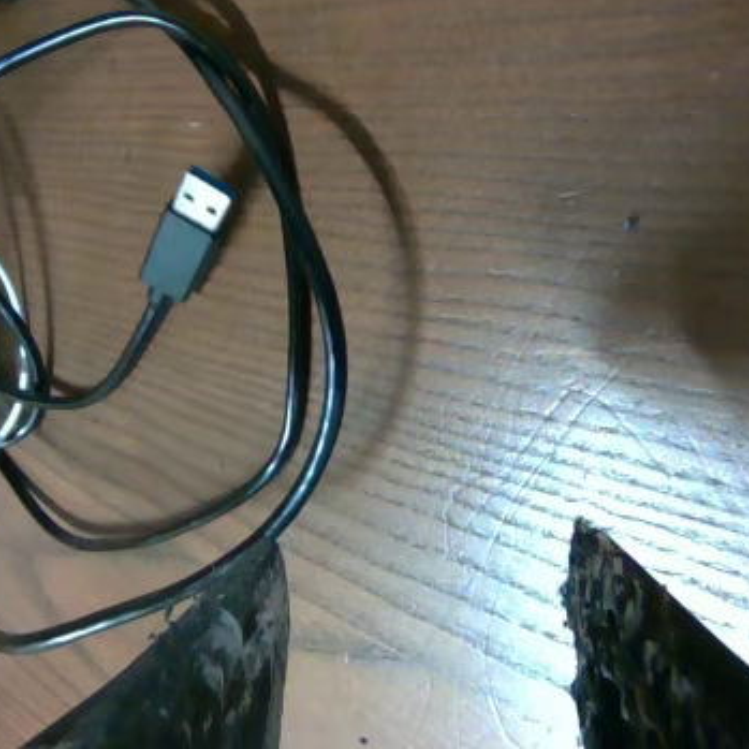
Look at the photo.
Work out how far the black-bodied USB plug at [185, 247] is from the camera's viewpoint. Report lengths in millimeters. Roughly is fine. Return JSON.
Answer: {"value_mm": 174}
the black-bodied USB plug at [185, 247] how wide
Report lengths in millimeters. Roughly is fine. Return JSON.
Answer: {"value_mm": 15}
